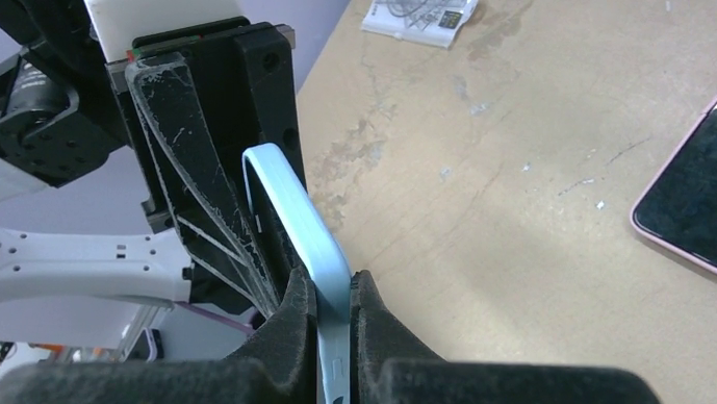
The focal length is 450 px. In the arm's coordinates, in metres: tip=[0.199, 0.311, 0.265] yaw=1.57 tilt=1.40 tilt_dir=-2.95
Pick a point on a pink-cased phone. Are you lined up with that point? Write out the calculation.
Pink-cased phone: at (651, 237)
Going straight down, the gripper lands at: (612, 355)
Offset right in the picture: about 0.044 m
Offset up in the picture: about 0.069 m
Picture right, in the arm's axes = (cos(yaw), sin(yaw)) = (cos(1.57), sin(1.57)) = (0.001, 1.000)
Picture up, in the arm's axes = (-sin(yaw), cos(yaw)) = (-1.000, 0.001)
Move = offset right * picture right + offset up * picture up = 0.044 * (0.001, 1.000) + 0.069 * (-1.000, 0.001) = (-0.069, 0.044) m
New position = tip + move = (0.199, 0.311) + (-0.069, 0.044) = (0.130, 0.355) m
Length of the move = sqrt((-0.069)^2 + 0.044^2) = 0.082 m
Lined up (within 0.02 m)? 0.082 >= 0.02, so no
